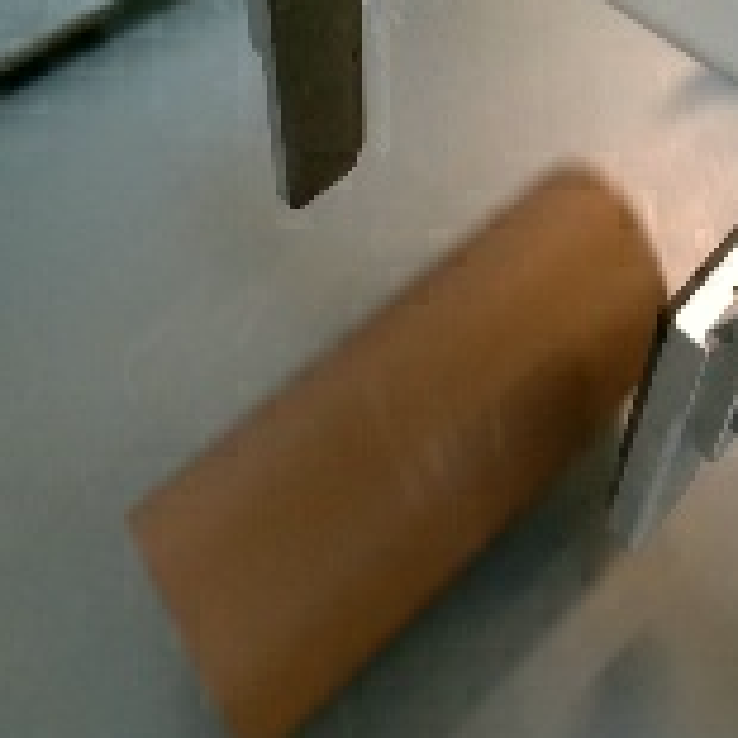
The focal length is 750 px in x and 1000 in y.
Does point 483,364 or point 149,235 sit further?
point 149,235

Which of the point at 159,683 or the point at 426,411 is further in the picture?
the point at 159,683

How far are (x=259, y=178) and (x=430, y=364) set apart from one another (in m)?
0.111

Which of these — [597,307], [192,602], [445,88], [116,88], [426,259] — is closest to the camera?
[192,602]

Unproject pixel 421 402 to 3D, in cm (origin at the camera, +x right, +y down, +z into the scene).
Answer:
(0.9, 0.4, 12.6)

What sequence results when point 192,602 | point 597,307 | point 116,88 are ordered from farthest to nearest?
1. point 116,88
2. point 597,307
3. point 192,602

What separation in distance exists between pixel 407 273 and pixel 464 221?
21 mm

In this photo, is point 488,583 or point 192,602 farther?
point 488,583

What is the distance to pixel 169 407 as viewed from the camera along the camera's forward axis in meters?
0.183

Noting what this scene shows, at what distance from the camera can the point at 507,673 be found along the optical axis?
14.0 cm

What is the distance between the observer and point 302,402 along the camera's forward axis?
129 mm

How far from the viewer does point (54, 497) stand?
0.174 meters

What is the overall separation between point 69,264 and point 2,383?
0.108 ft

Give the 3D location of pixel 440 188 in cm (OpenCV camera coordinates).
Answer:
(2.0, -3.7, 21.1)

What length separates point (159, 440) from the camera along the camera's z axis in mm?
179

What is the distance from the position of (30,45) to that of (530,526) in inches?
8.04

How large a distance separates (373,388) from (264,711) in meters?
0.043

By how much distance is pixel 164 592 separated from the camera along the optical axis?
0.371 ft

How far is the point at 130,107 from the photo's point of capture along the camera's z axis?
248mm

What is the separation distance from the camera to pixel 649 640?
5.47 inches

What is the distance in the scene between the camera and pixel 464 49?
9.57 inches

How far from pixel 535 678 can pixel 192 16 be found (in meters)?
0.211

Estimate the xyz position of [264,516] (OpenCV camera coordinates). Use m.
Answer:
(-0.016, 0.018, 0.118)
